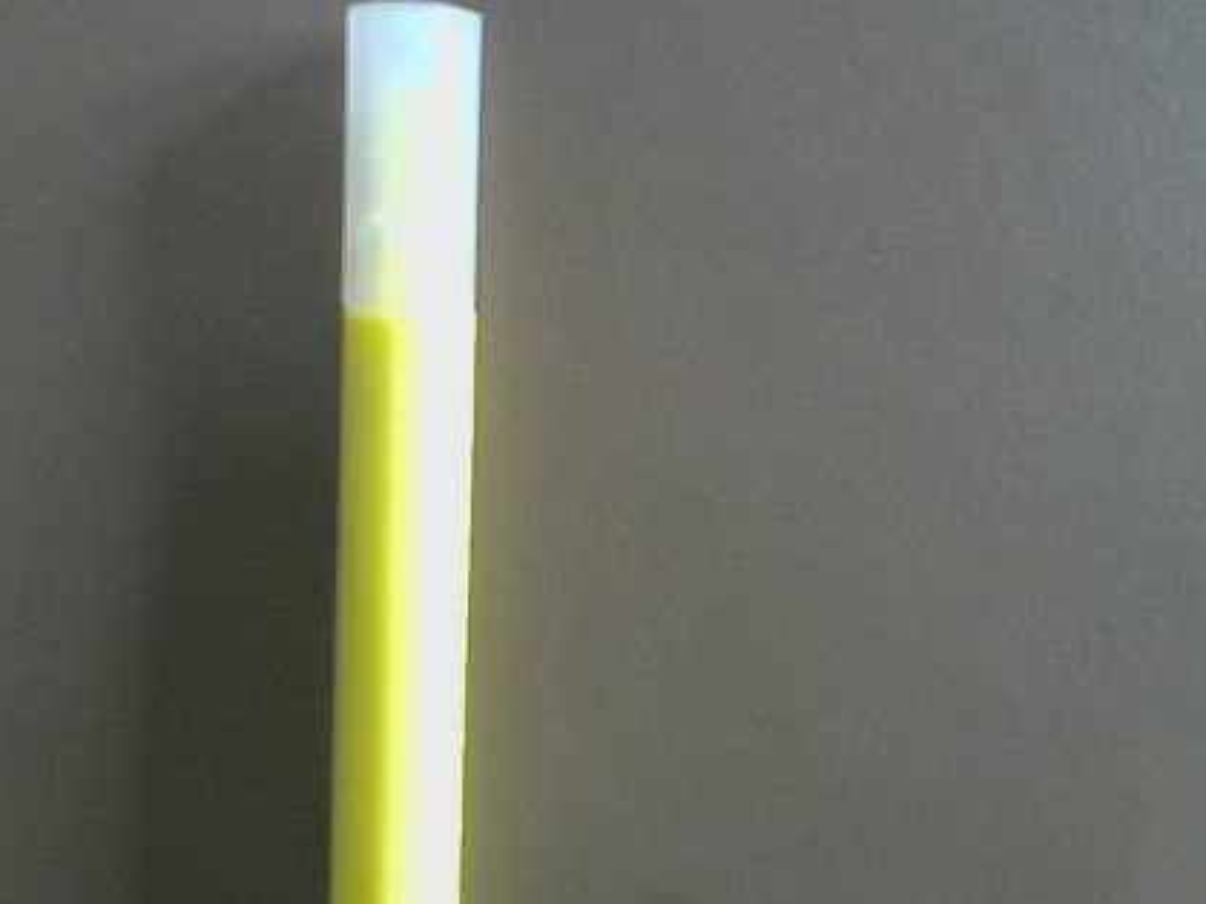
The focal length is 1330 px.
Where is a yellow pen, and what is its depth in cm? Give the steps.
Position in the image: (414, 50)
Opposite edges: (339, 524), (468, 527)
Span in the image = √((468 − 339)² + (527 − 524)²) = 129 px
Actual span ≈ 1.5 cm
Distance = focal length × actual span ÷ span in the image = 1330 × 1.5 ÷ 129 = 15.5 cm
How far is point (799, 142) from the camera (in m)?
0.165
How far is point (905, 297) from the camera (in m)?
0.168
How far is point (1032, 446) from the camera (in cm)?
17.1
